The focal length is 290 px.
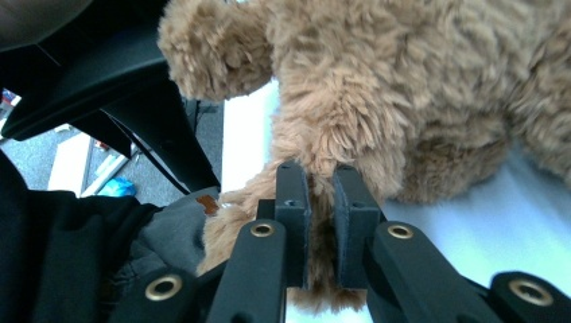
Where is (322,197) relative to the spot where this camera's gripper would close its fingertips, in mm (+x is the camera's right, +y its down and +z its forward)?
(3, 5, -18)

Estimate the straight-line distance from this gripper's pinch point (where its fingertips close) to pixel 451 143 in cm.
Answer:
6.7

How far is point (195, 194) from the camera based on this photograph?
0.365 meters

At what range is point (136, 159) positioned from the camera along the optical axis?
4.529 ft

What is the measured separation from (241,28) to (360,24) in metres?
0.065

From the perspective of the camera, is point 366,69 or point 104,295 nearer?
point 366,69

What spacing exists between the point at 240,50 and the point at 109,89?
224 millimetres

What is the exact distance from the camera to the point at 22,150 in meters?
1.687

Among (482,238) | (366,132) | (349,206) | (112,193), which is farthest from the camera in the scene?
(112,193)

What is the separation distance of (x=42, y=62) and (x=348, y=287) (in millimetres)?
426

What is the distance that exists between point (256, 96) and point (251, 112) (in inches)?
0.70

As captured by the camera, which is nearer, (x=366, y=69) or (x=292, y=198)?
(x=292, y=198)

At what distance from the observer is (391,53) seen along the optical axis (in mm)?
105

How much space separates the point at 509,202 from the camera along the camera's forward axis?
0.152m

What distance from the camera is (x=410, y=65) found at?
106 mm

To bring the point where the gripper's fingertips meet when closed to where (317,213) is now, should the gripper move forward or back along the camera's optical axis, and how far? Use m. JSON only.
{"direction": "back", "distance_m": 0.019}

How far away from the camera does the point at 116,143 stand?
1103 millimetres

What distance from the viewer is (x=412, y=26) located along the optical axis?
101 millimetres

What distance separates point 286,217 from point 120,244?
259 mm

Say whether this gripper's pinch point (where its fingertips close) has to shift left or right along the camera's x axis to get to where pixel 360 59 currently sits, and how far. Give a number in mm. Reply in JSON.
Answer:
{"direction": "right", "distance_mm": 19}

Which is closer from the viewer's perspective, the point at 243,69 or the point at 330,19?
the point at 330,19

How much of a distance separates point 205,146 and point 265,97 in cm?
106.1

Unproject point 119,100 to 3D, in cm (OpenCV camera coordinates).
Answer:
(-18.9, -7.0, 33.0)

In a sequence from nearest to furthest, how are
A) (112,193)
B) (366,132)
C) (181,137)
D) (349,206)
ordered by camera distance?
(349,206), (366,132), (181,137), (112,193)

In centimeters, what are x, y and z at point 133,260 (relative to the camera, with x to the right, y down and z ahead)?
(-14.3, 9.3, 27.5)

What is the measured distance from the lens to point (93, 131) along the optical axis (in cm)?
95.6

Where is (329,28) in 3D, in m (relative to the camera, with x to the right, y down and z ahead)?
(0.017, -0.052, 0.115)
